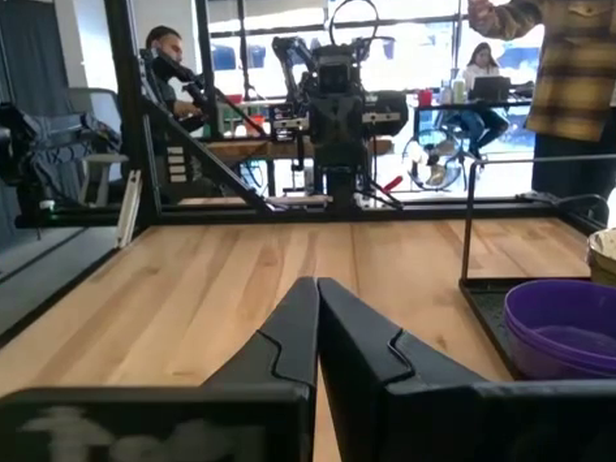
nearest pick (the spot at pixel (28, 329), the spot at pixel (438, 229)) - the spot at pixel (28, 329)
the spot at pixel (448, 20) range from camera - 14.0 ft
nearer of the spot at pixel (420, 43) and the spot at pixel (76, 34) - the spot at pixel (76, 34)
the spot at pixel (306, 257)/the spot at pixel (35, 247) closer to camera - the spot at pixel (306, 257)
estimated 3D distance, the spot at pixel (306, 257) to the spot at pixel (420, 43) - 14.3 ft
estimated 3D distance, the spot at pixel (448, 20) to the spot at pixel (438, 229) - 14.1 ft
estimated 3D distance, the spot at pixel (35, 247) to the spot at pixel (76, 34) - 5.8 ft
